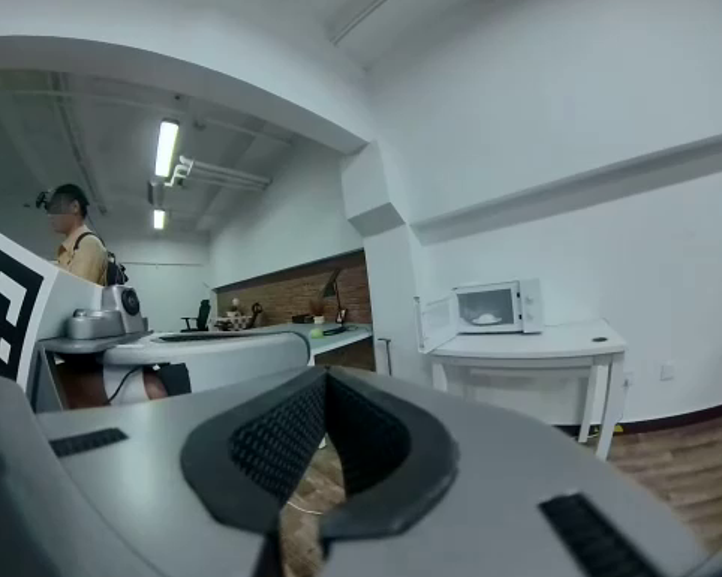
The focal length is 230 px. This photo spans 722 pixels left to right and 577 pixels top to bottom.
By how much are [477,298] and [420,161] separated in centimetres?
100.5

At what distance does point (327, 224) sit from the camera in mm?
2167

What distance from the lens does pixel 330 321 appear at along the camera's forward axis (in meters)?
2.367

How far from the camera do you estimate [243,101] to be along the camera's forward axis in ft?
3.202

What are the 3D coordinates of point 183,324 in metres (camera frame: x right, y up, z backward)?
(-4.240, -0.993, -4.555)

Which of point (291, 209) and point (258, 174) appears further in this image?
point (258, 174)

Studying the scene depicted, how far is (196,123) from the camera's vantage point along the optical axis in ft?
5.331

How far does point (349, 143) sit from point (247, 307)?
11.300ft

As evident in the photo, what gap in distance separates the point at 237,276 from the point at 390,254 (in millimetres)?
3356

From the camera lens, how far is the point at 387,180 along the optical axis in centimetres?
143.3

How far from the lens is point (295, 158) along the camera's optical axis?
2.509 meters

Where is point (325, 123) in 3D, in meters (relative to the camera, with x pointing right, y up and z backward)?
(-0.219, 1.111, -1.280)

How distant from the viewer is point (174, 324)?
4390 mm

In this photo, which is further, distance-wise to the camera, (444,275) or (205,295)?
(205,295)

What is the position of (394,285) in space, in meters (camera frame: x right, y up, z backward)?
(0.242, 0.020, -1.632)

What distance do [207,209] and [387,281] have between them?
4.518m

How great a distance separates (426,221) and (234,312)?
3.942 m

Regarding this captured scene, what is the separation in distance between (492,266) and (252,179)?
125.87 inches

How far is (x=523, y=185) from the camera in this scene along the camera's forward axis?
1.050m

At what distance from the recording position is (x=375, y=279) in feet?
5.725

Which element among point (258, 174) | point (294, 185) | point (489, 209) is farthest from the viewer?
point (258, 174)

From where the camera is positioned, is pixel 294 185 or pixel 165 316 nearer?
pixel 294 185

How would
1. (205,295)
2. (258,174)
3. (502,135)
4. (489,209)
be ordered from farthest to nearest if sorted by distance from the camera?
1. (205,295)
2. (258,174)
3. (489,209)
4. (502,135)
